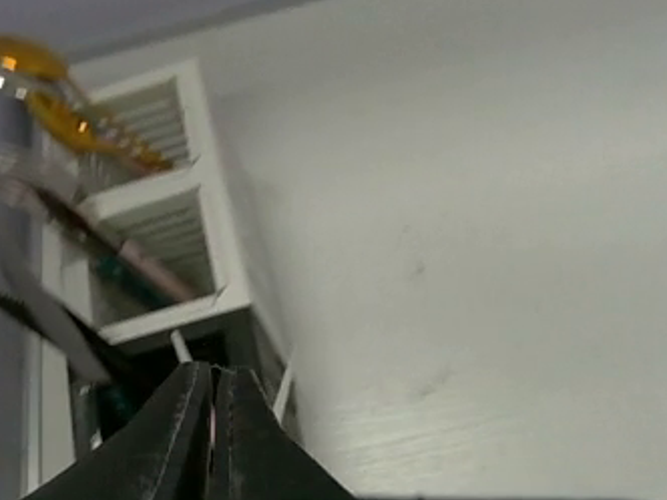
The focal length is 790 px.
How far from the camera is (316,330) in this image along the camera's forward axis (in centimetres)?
54.2

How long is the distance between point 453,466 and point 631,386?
0.12 metres

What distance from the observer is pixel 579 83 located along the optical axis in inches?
24.01

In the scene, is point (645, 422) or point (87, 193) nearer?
point (87, 193)

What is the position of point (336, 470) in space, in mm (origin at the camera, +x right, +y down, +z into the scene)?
(1, 140, 494)

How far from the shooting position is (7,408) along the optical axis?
1.834ft

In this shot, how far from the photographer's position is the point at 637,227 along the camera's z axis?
0.55 metres

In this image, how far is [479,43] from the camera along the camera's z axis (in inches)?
25.23

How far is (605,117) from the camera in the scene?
0.59m

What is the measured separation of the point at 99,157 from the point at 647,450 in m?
0.38

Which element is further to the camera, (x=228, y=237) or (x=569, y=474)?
(x=569, y=474)

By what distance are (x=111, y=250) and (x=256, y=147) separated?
0.20m

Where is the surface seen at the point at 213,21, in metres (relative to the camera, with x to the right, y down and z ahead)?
(-0.107, -0.202, 0.698)

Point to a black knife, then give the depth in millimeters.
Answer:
(47, 326), 377 millimeters

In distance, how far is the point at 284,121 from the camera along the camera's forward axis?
24.83 inches

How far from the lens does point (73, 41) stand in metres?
0.71

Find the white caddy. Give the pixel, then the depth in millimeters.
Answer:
(211, 231), 435 millimeters

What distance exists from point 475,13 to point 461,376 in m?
0.31
